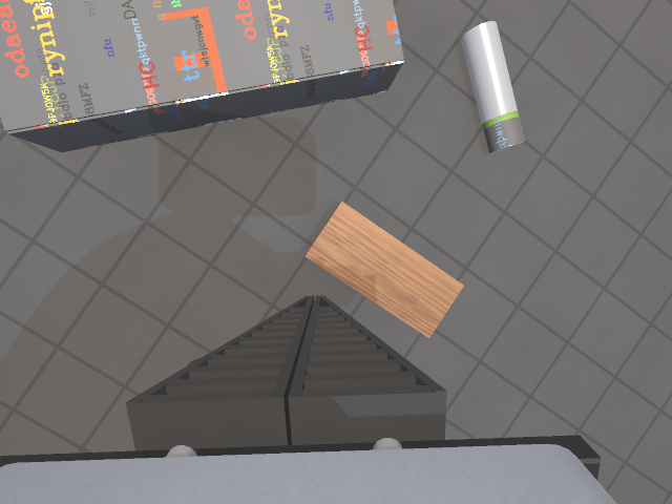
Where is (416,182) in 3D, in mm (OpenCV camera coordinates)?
(46, -40, 193)

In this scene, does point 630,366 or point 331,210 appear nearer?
point 331,210

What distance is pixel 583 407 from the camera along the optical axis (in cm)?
21.1

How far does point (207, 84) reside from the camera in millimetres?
148

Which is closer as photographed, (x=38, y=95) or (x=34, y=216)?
(x=38, y=95)

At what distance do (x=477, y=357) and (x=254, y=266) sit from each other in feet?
0.471

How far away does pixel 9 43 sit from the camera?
0.140 metres

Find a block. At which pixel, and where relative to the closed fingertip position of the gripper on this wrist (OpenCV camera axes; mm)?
(383, 269), offset (33, -15, 36)

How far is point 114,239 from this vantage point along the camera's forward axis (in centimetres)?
17.9

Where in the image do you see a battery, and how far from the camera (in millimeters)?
(492, 87), 177 millimeters

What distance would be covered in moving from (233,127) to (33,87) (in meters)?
0.083

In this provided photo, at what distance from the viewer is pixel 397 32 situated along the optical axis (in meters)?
0.155

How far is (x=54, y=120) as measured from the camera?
0.469 ft

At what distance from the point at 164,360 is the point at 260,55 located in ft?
0.539

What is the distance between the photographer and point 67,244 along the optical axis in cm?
17.7

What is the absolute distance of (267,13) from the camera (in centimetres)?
14.9

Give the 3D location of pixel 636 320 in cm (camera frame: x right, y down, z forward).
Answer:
(19.1, 4.4, 21.2)

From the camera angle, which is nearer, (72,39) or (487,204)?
(72,39)

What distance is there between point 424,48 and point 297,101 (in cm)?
8.1
